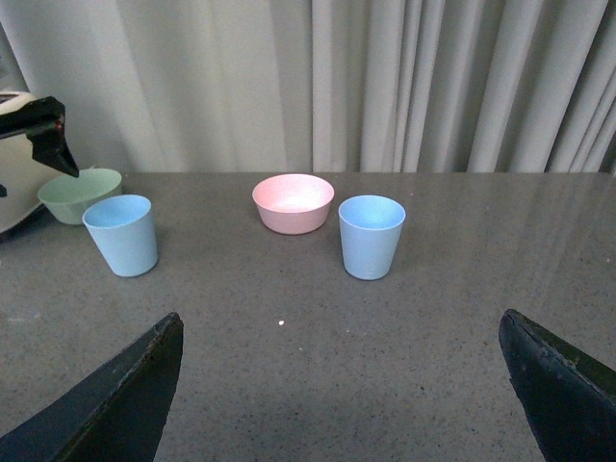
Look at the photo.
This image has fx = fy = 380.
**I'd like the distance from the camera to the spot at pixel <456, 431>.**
309 millimetres

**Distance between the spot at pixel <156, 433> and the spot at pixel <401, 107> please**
654 millimetres

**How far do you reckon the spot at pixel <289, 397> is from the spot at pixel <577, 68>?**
654 millimetres

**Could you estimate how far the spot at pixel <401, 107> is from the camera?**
652 millimetres

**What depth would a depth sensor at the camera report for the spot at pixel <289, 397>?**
337 millimetres

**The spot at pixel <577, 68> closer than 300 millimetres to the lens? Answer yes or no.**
no

